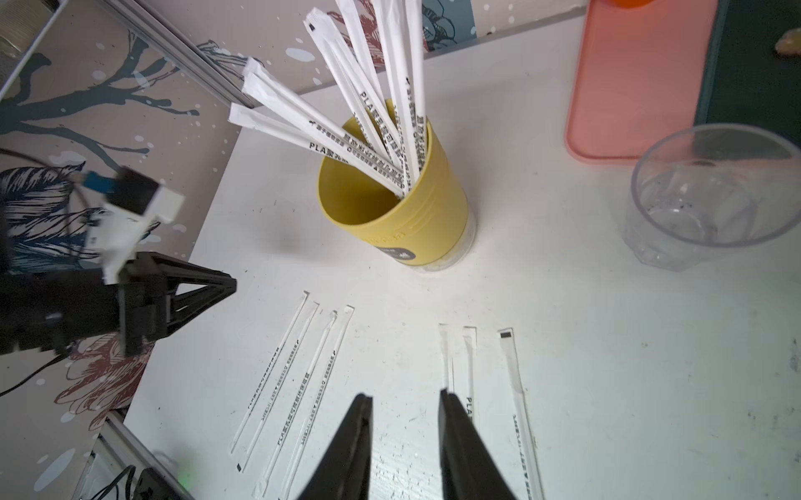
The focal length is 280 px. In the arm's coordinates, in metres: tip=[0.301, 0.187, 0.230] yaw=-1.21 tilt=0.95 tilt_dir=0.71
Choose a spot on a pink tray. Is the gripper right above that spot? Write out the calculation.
Pink tray: at (643, 46)
Spot straight below the gripper: (501, 388)
Offset right in the picture ≈ 0.199 m
Offset up in the picture ≈ 0.330 m
Picture right, in the arm's axes = (cos(yaw), sin(yaw)) = (cos(-1.21), sin(-1.21)) = (0.353, -0.936)
Picture up, in the arm's axes = (-sin(yaw), cos(yaw)) = (0.936, 0.353)
Move = offset right · picture right + offset up · picture up = 0.199 · (0.353, -0.936) + 0.330 · (0.936, 0.353) = (0.379, -0.070) m
Goal = tip + move = (0.301, 0.187) + (0.379, -0.070) = (0.680, 0.117) m
Length of the move = √(0.379² + (-0.070)²) = 0.385 m
Lined up (within 0.02 m)? 0.385 ≥ 0.02, so no
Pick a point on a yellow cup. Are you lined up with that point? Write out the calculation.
Yellow cup: at (421, 228)
Spot straight below the gripper: (501, 388)
Offset right in the picture ≈ -0.034 m
Offset up in the picture ≈ 0.120 m
Picture right, in the arm's axes = (cos(yaw), sin(yaw)) = (cos(-1.21), sin(-1.21)) = (0.353, -0.936)
Picture up, in the arm's axes = (-sin(yaw), cos(yaw)) = (0.936, 0.353)
Move = offset right · picture right + offset up · picture up = -0.034 · (0.353, -0.936) + 0.120 · (0.936, 0.353) = (0.100, 0.074) m
Goal = tip + move = (0.301, 0.187) + (0.100, 0.074) = (0.401, 0.261) m
Length of the move = √(0.100² + 0.074²) = 0.124 m
Lined up (within 0.02 m)? 0.124 ≥ 0.02, so no
